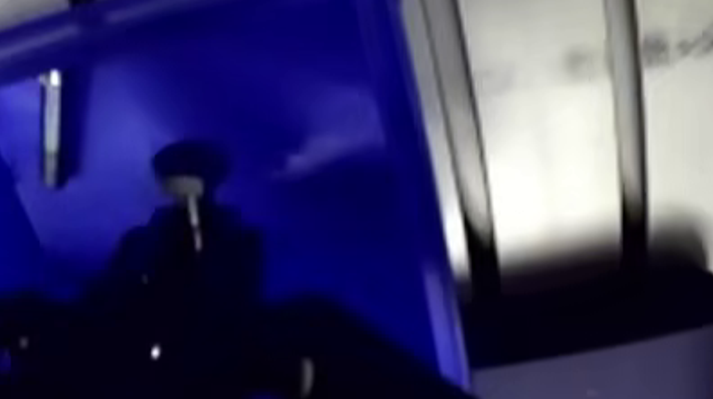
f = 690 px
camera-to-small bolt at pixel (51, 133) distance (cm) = 19.4
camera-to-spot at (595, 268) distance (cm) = 21.4
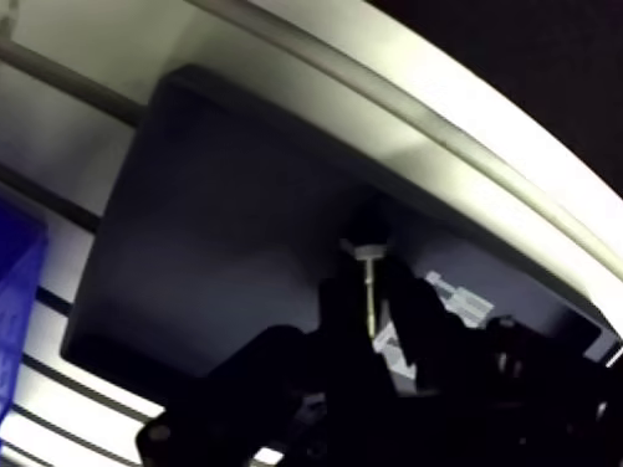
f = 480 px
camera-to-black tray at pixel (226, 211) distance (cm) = 17.1
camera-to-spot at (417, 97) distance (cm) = 16.0
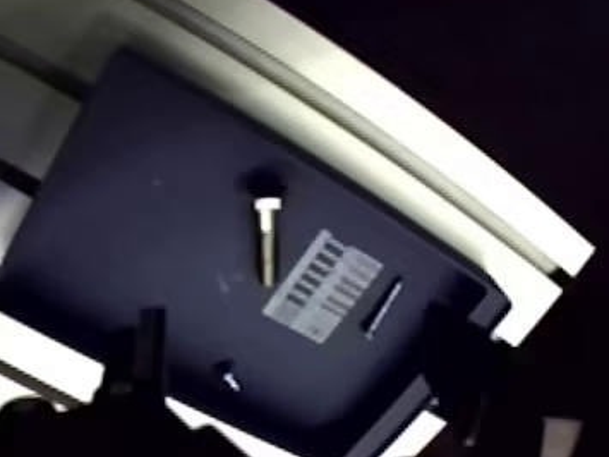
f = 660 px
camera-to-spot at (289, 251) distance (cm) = 29.9
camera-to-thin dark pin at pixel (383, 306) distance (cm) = 31.6
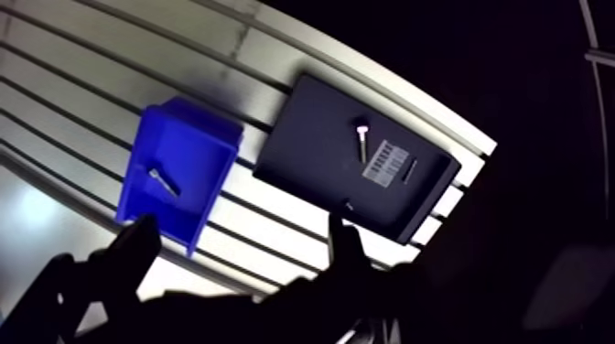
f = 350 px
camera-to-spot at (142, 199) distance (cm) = 41.3
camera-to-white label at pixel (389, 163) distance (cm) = 40.2
